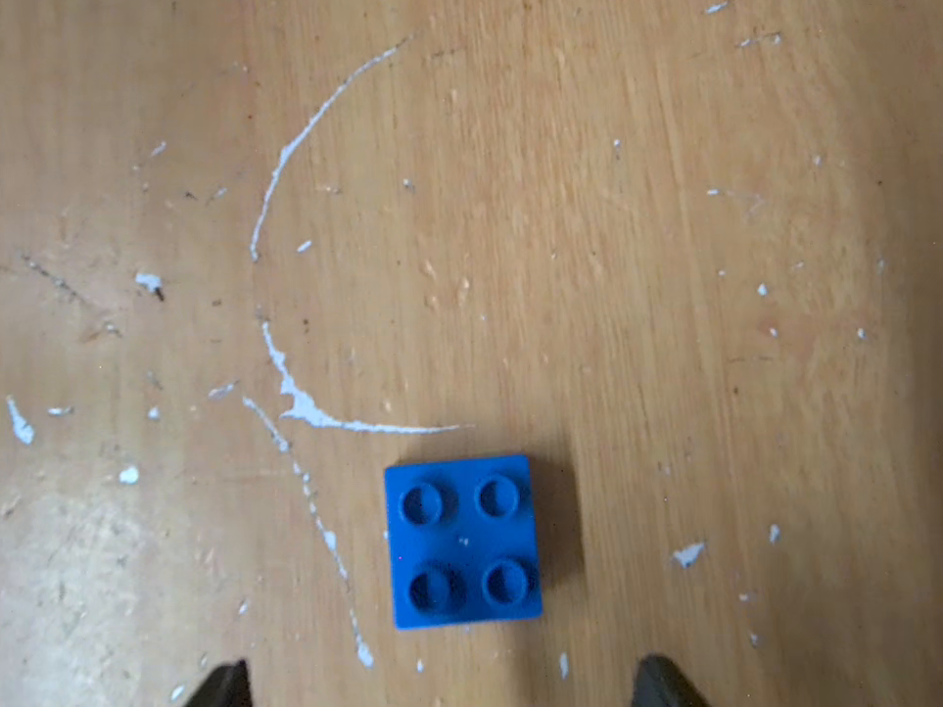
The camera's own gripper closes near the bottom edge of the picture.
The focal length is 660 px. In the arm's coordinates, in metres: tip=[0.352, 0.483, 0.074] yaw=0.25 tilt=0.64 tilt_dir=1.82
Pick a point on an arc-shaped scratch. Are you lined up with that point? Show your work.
Arc-shaped scratch: pixel (286, 157)
Spot straight below the gripper: (427, 625)
Offset right in the picture: about -0.038 m
Offset up in the picture: about 0.104 m
Picture right, in the arm's axes = (cos(yaw), sin(yaw)) = (cos(0.25), sin(0.25)) = (0.969, 0.247)
Picture up, in the arm's axes = (-sin(yaw), cos(yaw)) = (-0.247, 0.969)
Move = offset right * picture right + offset up * picture up = -0.038 * (0.969, 0.247) + 0.104 * (-0.247, 0.969) = (-0.063, 0.091) m
Target = tip + move = (0.352, 0.483) + (-0.063, 0.091) = (0.289, 0.574) m
Distance to move = sqrt((-0.063)^2 + 0.091^2) = 0.111 m
Lined up (within 0.02 m)? 0.111 >= 0.02, so no
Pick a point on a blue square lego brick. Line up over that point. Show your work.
Blue square lego brick: pixel (462, 542)
Spot straight below the gripper: (427, 625)
Offset right in the picture: about 0.008 m
Offset up in the picture: about 0.015 m
Picture right, in the arm's axes = (cos(yaw), sin(yaw)) = (cos(0.25), sin(0.25)) = (0.969, 0.247)
Picture up, in the arm's axes = (-sin(yaw), cos(yaw)) = (-0.247, 0.969)
Move = offset right * picture right + offset up * picture up = 0.008 * (0.969, 0.247) + 0.015 * (-0.247, 0.969) = (0.004, 0.017) m
Target = tip + move = (0.352, 0.483) + (0.004, 0.017) = (0.356, 0.500) m
Distance to move = sqrt(0.004^2 + 0.017^2) = 0.017 m
Already lined up (within 0.02 m)? 0.017 < 0.02, so yes
